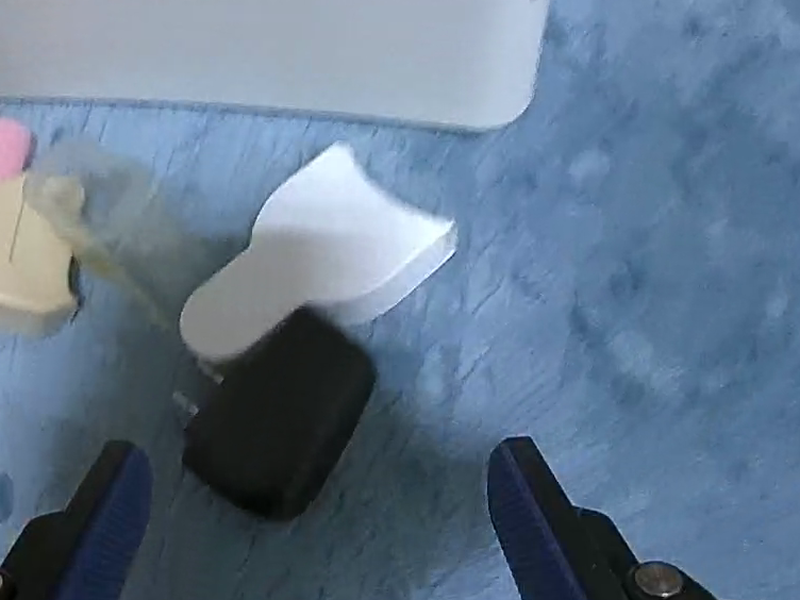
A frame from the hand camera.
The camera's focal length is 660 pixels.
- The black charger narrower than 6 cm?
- yep
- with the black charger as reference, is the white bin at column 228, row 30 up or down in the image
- up
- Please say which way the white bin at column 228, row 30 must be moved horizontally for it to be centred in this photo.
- right
